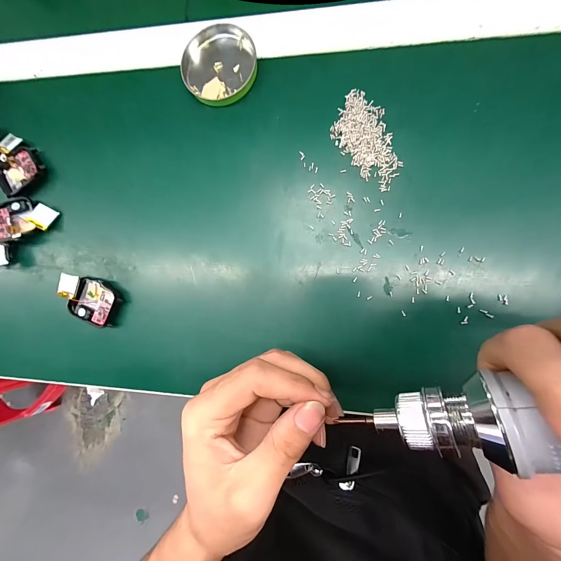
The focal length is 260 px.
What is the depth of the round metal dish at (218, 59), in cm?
23.2
